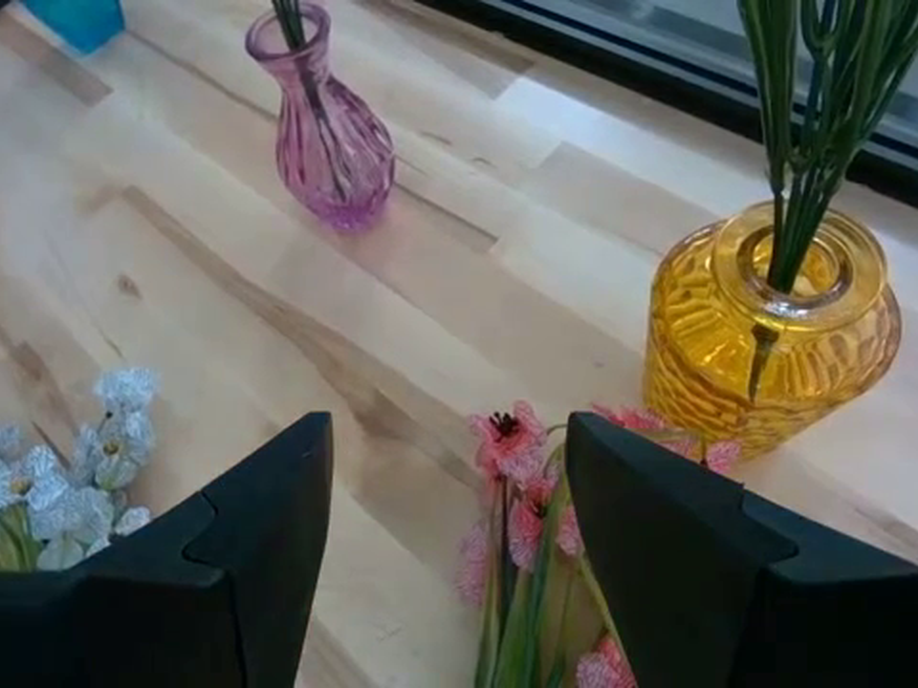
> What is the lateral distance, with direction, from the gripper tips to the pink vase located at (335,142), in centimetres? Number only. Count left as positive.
+4.4
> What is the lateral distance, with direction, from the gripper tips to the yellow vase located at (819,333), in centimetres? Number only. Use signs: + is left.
-10.5
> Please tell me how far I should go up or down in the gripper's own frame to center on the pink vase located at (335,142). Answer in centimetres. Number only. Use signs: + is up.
+3.9
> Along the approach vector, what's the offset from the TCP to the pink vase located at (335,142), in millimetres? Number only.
212
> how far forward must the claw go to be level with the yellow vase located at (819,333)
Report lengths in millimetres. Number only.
66
